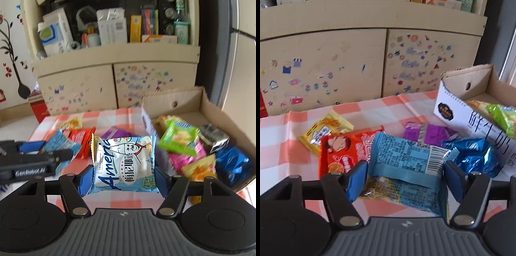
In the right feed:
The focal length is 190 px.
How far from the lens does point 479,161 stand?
0.734 ft

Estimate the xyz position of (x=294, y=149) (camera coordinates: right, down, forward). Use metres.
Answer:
(-0.149, 0.035, 0.284)

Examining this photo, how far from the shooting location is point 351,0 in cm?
28.4

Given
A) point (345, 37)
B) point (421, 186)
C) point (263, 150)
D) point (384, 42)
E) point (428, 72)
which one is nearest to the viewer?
point (421, 186)

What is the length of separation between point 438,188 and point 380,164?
0.047 meters

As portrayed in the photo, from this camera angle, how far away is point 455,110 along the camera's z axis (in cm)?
32.5

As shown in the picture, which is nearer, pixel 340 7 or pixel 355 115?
pixel 340 7

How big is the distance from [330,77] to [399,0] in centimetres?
20.2

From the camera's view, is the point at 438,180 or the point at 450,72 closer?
the point at 438,180

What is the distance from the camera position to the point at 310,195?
0.288 ft

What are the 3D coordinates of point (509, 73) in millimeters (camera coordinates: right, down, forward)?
(330, -146, 438)

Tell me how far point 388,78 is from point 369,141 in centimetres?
20.0

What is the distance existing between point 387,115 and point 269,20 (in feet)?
0.951

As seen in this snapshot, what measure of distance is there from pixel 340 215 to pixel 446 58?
1.481 ft

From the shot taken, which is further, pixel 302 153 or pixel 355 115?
pixel 355 115

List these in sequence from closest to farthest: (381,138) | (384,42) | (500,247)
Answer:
(500,247)
(381,138)
(384,42)

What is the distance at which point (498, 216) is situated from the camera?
5.5cm

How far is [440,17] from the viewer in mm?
360

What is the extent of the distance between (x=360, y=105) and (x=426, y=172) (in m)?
0.290

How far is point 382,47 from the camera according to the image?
1.198 feet

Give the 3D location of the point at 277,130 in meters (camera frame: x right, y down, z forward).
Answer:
(-0.207, 0.008, 0.321)

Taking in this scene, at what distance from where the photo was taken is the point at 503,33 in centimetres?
43.4

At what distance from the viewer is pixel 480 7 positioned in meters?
0.387
